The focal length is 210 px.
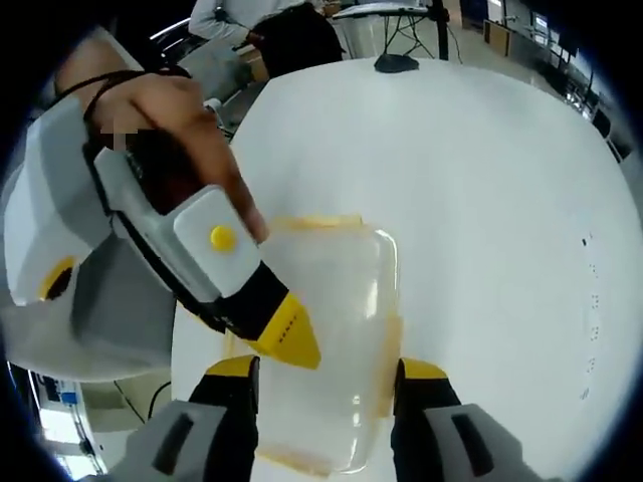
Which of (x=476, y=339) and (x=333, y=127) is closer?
(x=476, y=339)

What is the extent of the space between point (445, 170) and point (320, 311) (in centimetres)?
21.4

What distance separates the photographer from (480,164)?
193mm

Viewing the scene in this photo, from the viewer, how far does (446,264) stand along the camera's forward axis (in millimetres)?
177

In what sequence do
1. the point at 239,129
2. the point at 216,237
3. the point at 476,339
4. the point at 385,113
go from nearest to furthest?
1. the point at 216,237
2. the point at 476,339
3. the point at 385,113
4. the point at 239,129

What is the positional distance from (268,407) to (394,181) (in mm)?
285

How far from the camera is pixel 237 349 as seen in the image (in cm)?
20.9

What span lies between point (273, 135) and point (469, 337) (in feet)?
1.28

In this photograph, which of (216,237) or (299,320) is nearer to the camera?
(216,237)

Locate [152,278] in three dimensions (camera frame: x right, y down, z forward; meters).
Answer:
(-0.273, 0.037, 0.258)

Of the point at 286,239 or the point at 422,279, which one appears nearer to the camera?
the point at 422,279

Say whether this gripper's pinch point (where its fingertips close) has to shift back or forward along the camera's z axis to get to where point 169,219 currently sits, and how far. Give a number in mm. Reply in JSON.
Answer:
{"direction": "back", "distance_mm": 76}

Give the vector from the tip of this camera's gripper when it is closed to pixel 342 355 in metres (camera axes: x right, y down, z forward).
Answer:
(0.007, 0.037, 0.051)

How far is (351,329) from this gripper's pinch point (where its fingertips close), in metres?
0.06

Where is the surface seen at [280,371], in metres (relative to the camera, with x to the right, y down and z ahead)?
(-0.042, 0.117, 0.189)

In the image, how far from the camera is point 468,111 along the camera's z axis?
221mm

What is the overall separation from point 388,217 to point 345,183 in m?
0.07

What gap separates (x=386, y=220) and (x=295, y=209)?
105mm

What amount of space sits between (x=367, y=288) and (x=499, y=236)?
6.17 inches

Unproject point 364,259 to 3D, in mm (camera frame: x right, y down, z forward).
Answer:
(40, 4, 202)

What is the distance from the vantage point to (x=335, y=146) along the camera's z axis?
0.26m

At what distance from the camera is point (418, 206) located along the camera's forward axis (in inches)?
7.95

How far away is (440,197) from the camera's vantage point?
198 millimetres

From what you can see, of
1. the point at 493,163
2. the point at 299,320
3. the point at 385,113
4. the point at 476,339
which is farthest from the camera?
the point at 385,113

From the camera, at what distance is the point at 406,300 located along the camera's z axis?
0.18m

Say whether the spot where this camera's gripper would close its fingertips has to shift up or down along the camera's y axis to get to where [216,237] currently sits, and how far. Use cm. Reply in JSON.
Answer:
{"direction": "up", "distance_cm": 6.1}

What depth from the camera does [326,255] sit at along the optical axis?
215 millimetres
